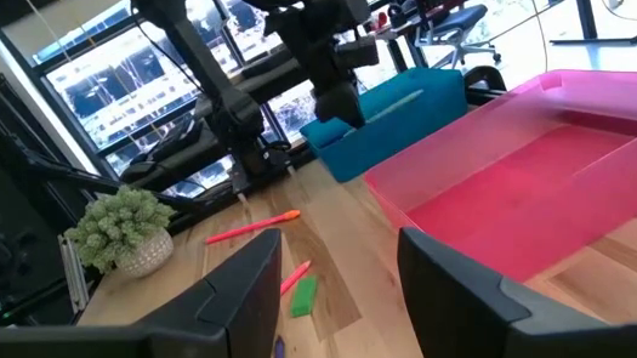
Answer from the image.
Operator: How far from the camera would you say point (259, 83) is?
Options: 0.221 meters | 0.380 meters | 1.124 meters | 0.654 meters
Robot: 1.124 meters
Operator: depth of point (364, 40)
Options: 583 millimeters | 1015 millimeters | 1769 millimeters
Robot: 583 millimeters
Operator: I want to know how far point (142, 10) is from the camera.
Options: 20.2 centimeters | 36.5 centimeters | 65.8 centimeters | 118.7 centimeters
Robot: 65.8 centimeters
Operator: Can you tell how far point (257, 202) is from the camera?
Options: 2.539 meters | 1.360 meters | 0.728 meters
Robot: 0.728 meters
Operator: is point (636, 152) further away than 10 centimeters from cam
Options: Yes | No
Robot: Yes
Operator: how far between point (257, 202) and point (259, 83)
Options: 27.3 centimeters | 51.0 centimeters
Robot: 51.0 centimeters
